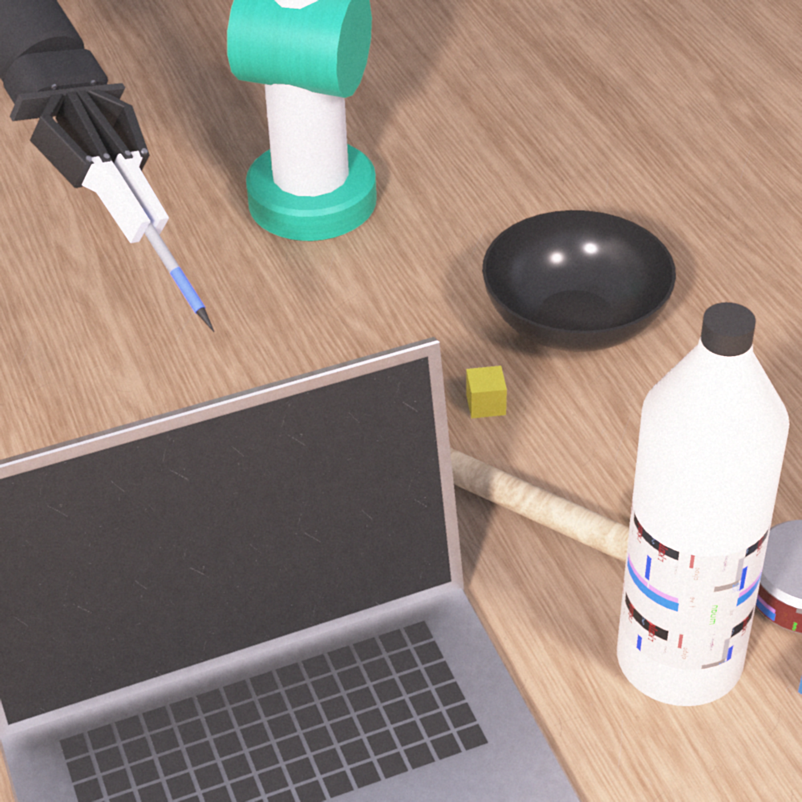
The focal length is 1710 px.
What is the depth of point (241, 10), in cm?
142.2
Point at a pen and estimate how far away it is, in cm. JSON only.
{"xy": [177, 273], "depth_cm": 121.8}
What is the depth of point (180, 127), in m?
1.673
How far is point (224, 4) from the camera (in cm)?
183.6
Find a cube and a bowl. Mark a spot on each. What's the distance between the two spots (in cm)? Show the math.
Cube: at (486, 391), depth ≈ 135.3 cm
Bowl: at (578, 279), depth ≈ 148.4 cm
Difference across the image ≈ 13.1 cm
Depth difference = 148.4 - 135.3 = 13.1 cm
Distance = sqrt(difference across the image^2 + depth difference^2) = sqrt(13.1^2 + 13.1^2) = 18.5 cm
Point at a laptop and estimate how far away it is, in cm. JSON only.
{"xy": [257, 607], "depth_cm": 117.1}
